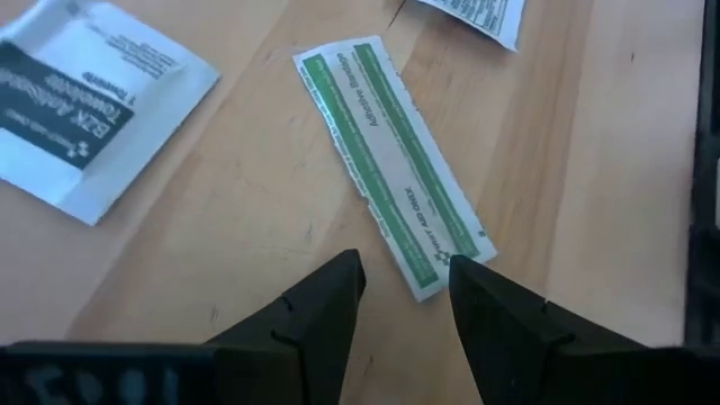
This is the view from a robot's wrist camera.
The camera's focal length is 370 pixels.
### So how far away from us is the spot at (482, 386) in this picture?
85mm

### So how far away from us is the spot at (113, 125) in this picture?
88mm

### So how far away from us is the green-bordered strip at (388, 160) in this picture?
96mm

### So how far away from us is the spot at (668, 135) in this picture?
121mm

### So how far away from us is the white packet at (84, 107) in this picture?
87mm

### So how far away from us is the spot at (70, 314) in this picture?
78mm

